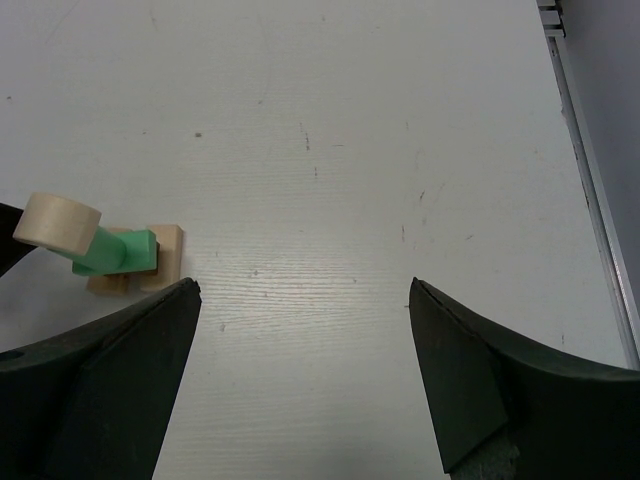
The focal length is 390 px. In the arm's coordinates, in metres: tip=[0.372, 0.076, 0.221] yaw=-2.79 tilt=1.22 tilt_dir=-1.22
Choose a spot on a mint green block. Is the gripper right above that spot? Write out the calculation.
Mint green block: pixel (138, 252)
Where the gripper would land: (314, 341)
Error right in the image ~ -0.136 m
Error up in the image ~ 0.059 m
Image right, in the arm's axes = (cos(yaw), sin(yaw)) = (cos(-2.79), sin(-2.79)) = (-0.939, -0.344)
Image up, in the arm's axes = (-sin(yaw), cos(yaw)) = (0.344, -0.939)
Move = error right * image right + error up * image up = -0.136 * (-0.939, -0.344) + 0.059 * (0.344, -0.939) = (0.148, -0.009) m
Target = tip + move = (0.372, 0.076) + (0.148, -0.009) = (0.520, 0.067) m
Length of the move = sqrt(0.148**2 + (-0.009)**2) = 0.148 m
Lined up (within 0.02 m)? 0.148 >= 0.02, so no
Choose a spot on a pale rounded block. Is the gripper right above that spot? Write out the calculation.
Pale rounded block: pixel (56, 222)
Where the gripper would land: (314, 341)
Error right in the image ~ -0.149 m
Error up in the image ~ 0.053 m
Image right, in the arm's axes = (cos(yaw), sin(yaw)) = (cos(-2.79), sin(-2.79)) = (-0.939, -0.344)
Image up, in the arm's axes = (-sin(yaw), cos(yaw)) = (0.344, -0.939)
Move = error right * image right + error up * image up = -0.149 * (-0.939, -0.344) + 0.053 * (0.344, -0.939) = (0.158, 0.001) m
Target = tip + move = (0.372, 0.076) + (0.158, 0.001) = (0.530, 0.077) m
Length of the move = sqrt(0.158**2 + 0.001**2) = 0.158 m
Lined up (within 0.02 m)? 0.158 >= 0.02, so no
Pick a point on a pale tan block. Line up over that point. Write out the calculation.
Pale tan block: pixel (170, 235)
Where the gripper would land: (314, 341)
Error right in the image ~ -0.131 m
Error up in the image ~ 0.091 m
Image right, in the arm's axes = (cos(yaw), sin(yaw)) = (cos(-2.79), sin(-2.79)) = (-0.939, -0.344)
Image up, in the arm's axes = (-sin(yaw), cos(yaw)) = (0.344, -0.939)
Move = error right * image right + error up * image up = -0.131 * (-0.939, -0.344) + 0.091 * (0.344, -0.939) = (0.154, -0.040) m
Target = tip + move = (0.372, 0.076) + (0.154, -0.040) = (0.526, 0.036) m
Length of the move = sqrt(0.154**2 + (-0.040)**2) = 0.159 m
Lined up before the move (within 0.02 m)? 0.159 >= 0.02, so no
